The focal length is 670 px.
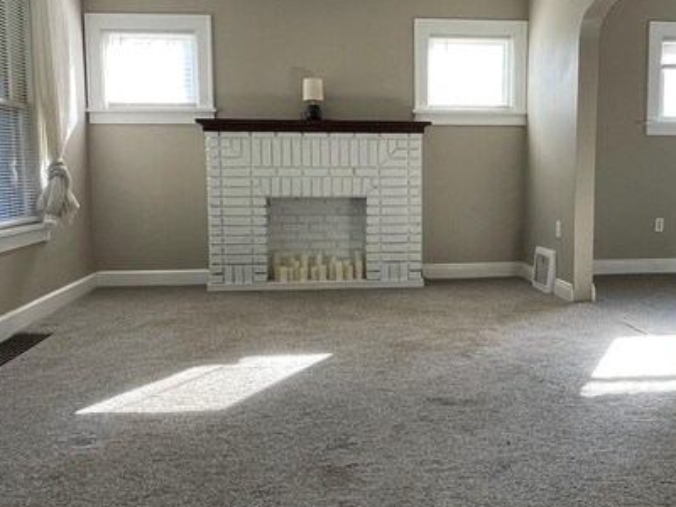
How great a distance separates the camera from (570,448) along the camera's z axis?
2255 mm

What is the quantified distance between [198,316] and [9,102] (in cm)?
171

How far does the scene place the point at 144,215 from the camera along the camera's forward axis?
5.63 meters

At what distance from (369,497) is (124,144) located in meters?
4.30

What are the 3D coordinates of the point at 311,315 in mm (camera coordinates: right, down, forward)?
(-167, 407, 4459)

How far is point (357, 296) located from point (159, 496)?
122 inches

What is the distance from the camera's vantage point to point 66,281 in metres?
5.01

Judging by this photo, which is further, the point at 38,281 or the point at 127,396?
the point at 38,281

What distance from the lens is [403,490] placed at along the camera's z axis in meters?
2.02

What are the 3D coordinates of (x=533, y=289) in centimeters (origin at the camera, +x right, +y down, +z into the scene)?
(154, 29, 516)

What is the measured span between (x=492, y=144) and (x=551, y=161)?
729 mm

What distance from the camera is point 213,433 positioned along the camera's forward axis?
2508 mm

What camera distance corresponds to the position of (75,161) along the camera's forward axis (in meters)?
5.22

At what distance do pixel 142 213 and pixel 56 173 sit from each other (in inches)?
47.9

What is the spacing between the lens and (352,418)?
103 inches

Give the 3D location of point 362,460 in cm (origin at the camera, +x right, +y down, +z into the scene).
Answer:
(8, 69, 224)

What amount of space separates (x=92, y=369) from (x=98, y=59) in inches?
119

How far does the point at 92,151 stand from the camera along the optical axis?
5.55 metres

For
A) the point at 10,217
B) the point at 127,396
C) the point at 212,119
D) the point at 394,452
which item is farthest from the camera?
the point at 212,119

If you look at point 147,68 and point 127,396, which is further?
point 147,68

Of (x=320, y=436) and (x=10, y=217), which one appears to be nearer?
(x=320, y=436)

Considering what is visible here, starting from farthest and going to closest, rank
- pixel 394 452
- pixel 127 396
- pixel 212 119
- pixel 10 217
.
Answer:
1. pixel 212 119
2. pixel 10 217
3. pixel 127 396
4. pixel 394 452

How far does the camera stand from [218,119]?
531 centimetres
